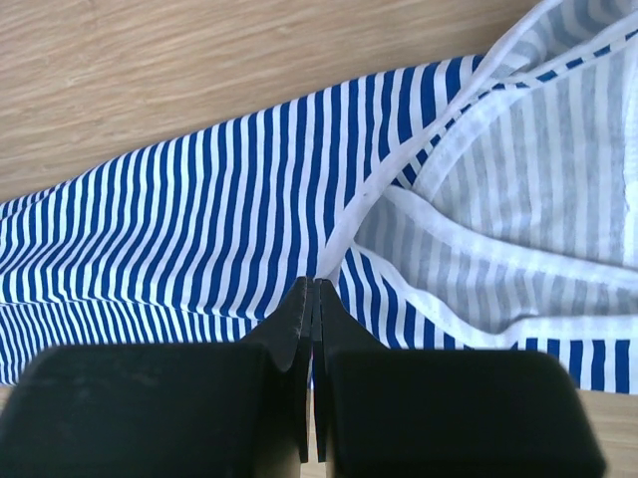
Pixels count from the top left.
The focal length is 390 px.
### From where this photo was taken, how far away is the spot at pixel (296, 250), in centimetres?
~22.3 centimetres

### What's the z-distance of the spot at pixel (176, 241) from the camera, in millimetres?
~252 millimetres

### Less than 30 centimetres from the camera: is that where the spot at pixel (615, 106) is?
Yes

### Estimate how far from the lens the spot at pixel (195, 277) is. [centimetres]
~24.4 centimetres

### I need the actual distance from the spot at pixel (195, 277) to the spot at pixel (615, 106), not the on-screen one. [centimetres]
~23.2 centimetres

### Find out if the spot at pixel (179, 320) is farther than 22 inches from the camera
No

